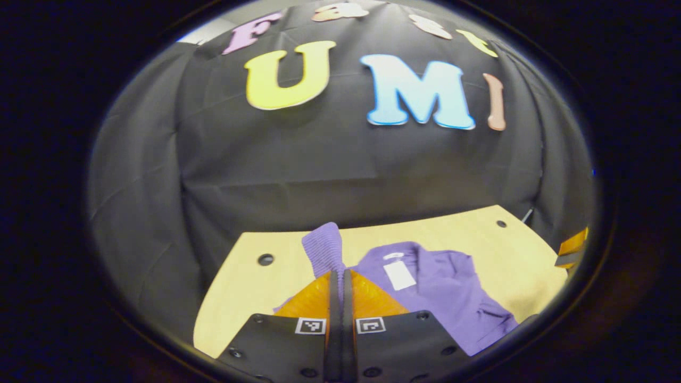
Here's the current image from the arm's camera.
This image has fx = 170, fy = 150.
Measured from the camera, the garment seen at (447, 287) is 29 cm away.
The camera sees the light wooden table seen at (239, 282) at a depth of 35 cm.
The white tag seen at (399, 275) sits 36 cm from the camera.
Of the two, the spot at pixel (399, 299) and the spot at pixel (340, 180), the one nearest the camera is the spot at pixel (399, 299).
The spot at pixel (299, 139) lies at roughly 55 cm from the camera.
